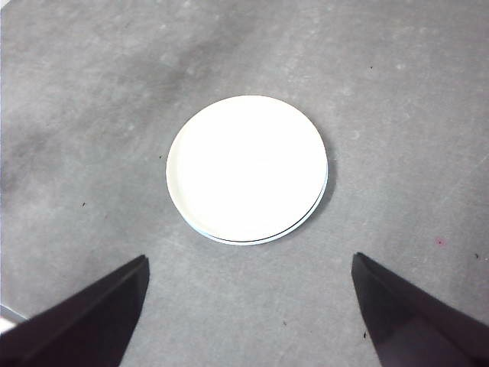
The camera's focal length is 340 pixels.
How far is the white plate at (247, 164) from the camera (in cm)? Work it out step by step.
Actual size ≈ 20.6 cm
Edges: (170, 195), (323, 144)
Apparent size = sqrt((323 - 170)^2 + (195 - 144)^2) = 161 px
Distance = focal length * actual size / apparent size = 340 * 20.6 / 161 = 43.5 cm
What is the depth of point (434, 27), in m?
0.532
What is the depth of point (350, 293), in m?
0.372
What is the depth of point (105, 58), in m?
0.620
